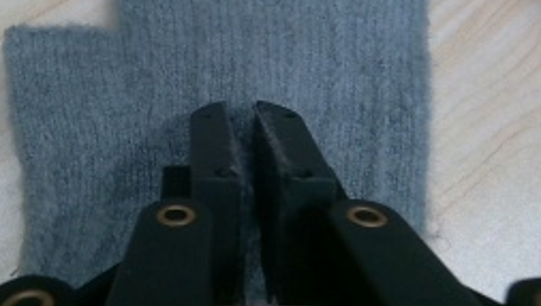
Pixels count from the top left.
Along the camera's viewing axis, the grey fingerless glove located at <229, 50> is 11.1 cm out.
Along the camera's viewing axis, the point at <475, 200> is 13.0 cm out.
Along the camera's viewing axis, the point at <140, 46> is 10.6 cm out.
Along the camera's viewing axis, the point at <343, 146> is 10.7 cm out.
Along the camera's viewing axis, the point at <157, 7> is 11.1 cm out.
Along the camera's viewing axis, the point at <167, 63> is 10.6 cm out.
